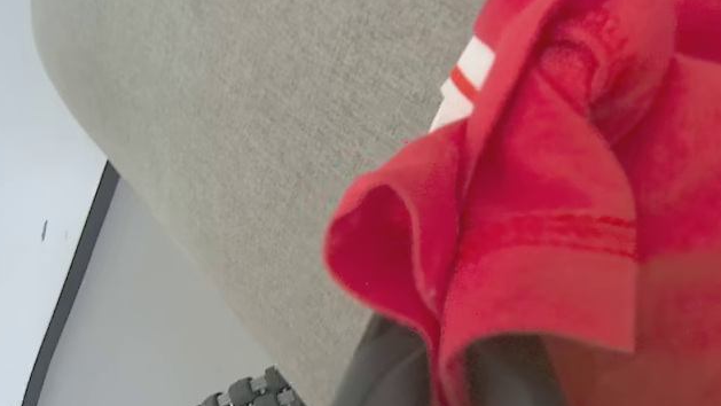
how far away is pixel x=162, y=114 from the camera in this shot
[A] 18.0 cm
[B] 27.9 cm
[B]
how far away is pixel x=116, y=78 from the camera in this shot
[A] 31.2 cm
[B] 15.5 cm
[A]
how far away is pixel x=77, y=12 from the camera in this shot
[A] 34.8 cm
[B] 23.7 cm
[A]
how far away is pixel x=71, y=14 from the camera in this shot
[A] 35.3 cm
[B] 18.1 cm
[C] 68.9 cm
[A]
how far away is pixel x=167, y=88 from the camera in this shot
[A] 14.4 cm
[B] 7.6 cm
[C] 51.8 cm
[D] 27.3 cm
[D]
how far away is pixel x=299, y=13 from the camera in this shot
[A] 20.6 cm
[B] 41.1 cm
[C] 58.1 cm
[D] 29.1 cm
[A]
